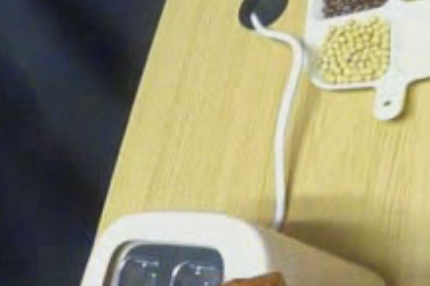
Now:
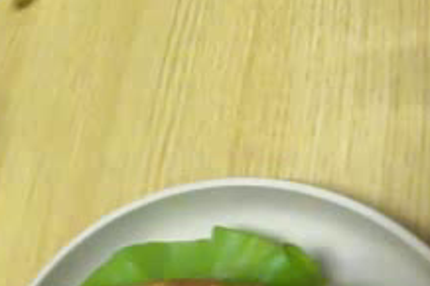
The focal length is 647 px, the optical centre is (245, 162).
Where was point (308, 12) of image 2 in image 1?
out of view
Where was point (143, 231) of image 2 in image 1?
out of view
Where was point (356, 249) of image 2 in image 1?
out of view
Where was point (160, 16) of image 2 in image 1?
out of view
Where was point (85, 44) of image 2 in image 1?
out of view
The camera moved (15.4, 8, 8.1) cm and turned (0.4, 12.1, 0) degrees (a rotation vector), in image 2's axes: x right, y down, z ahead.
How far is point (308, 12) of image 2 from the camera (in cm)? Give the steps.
Match in image 1: out of view, so can't triangulate
Estimated depth ≈ 28.3 cm
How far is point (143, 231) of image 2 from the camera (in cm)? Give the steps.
Match in image 1: out of view, so can't triangulate
Estimated depth ≈ 24.3 cm
